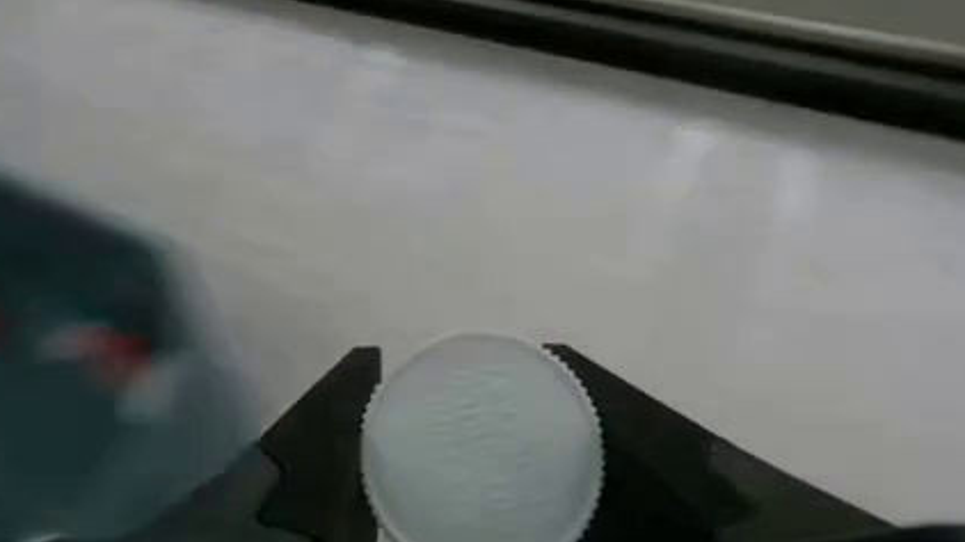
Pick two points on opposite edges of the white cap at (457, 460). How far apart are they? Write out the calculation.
True size ≈ 2.4 cm
Endpoints: (362, 460), (602, 460)
Size in pixels = 602 - 362 = 240 px
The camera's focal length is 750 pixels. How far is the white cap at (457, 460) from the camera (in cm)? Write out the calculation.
Depth = focal length * true size / size in pixels = 750 * 2.4 / 240 = 7.5 cm
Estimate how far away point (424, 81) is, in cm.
29.5
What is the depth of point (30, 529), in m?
0.23
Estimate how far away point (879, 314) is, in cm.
20.7
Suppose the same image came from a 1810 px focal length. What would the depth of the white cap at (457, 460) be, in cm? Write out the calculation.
Depth = focal length * true size / size in pixels = 1810 * 2.4 / 240 = 18.1 cm
